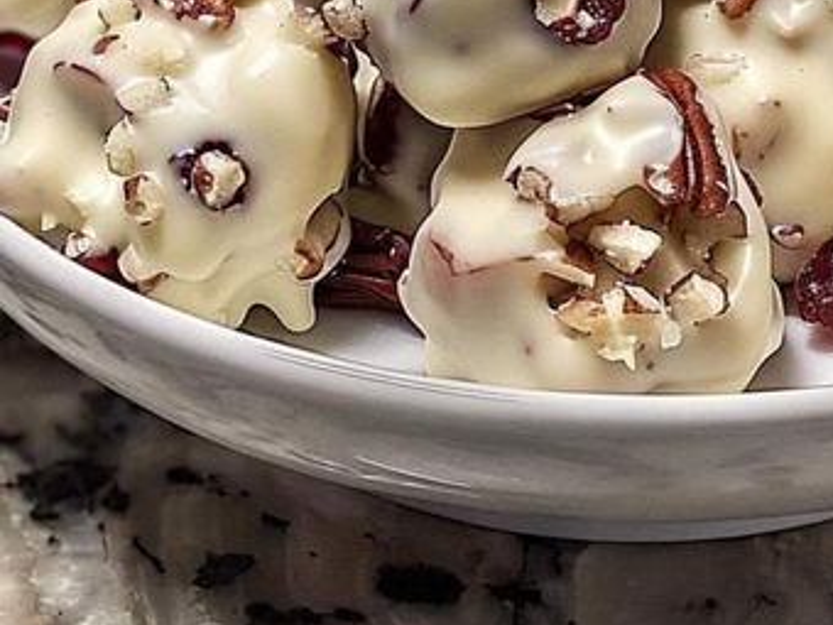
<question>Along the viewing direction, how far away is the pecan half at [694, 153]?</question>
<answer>Approximately 34.3 centimeters.</answer>
